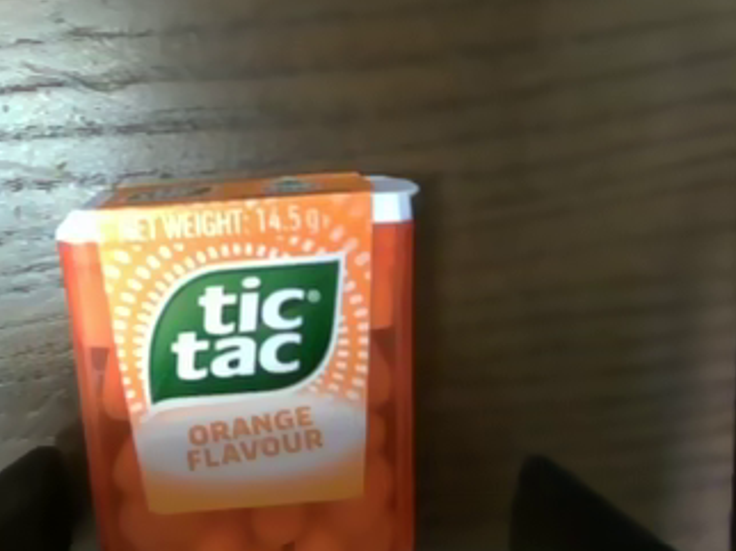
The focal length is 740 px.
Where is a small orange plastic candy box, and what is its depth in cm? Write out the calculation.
Pixel: (234, 280)
Endpoints: (83, 404), (410, 404)
Size in pixels = 410 - 83 = 327 px
True size ≈ 3.6 cm
Distance from the camera = focal length × true size / size in pixels = 740 × 3.6 / 327 = 8.1 cm
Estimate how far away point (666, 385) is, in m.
0.105
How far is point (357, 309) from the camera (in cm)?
7.9
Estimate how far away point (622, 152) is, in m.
0.098
